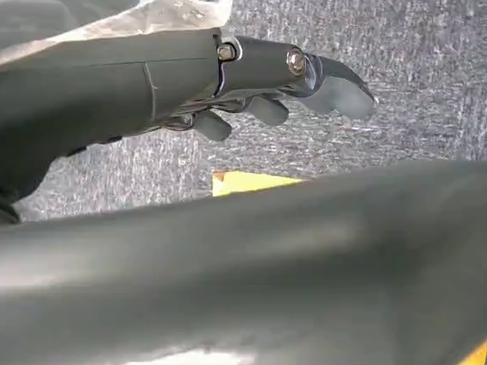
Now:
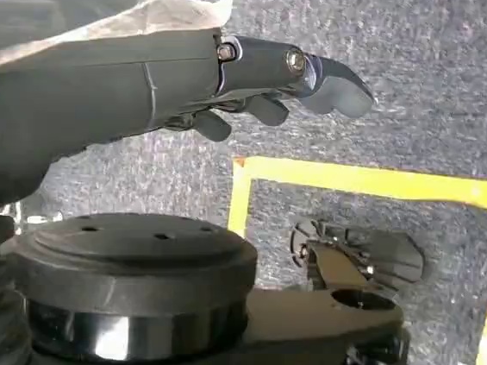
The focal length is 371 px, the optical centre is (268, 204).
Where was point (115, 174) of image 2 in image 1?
[92, 186]
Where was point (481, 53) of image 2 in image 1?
[451, 76]
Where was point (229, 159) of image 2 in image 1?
[209, 173]
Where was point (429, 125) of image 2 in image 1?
[403, 145]
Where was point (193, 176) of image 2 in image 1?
[172, 189]
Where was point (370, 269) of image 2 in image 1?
hidden
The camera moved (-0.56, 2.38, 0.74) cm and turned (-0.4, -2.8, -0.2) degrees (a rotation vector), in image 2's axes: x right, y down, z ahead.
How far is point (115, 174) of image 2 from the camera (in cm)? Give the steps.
In image 1: (92, 186)
Lens distortion: small
With the camera's turn undone = (92, 186) rotated by (0.4, 2.8, 0.2) degrees = (114, 183)
Parallax in y = 183 - 174 = 9 px, too small to triangulate
Depth by eye ≈ 100.6 cm
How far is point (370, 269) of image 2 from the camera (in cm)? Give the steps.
In image 1: hidden, so can't triangulate
Depth by eye ≈ 61.1 cm
